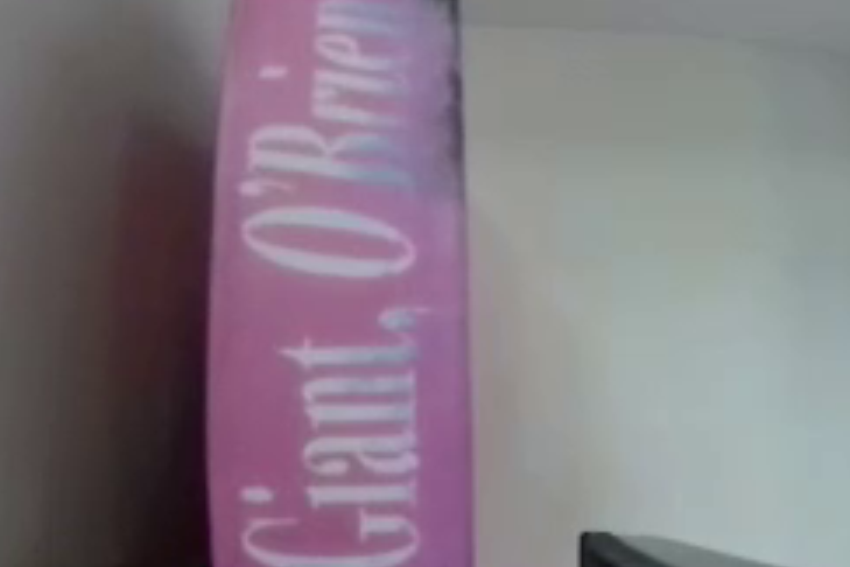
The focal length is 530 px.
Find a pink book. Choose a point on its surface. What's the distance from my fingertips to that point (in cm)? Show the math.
Where the fingertips would meet: at (479, 545), depth ≈ 11.0 cm
Pink book: at (341, 369), depth ≈ 5.3 cm
Ahead = object depth − fingertip depth = 5.3 − 11.0 = -5.7 cm
Right of the fingertips ≈ -1.9 cm
Down from the fingertips ≈ -4.7 cm
Straight-line distance = √(ahead² + right² + down²) = √((-5.7)² + (-1.9)² + (-4.7)²) = 7.6 cm
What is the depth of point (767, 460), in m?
0.212
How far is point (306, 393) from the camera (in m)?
0.053
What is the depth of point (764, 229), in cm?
22.2
